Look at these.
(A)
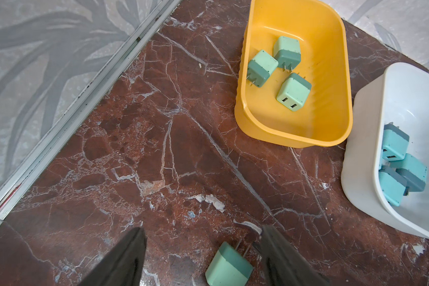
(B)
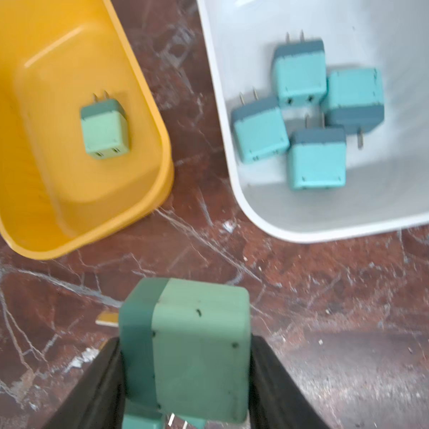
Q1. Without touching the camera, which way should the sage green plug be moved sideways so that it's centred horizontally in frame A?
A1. left

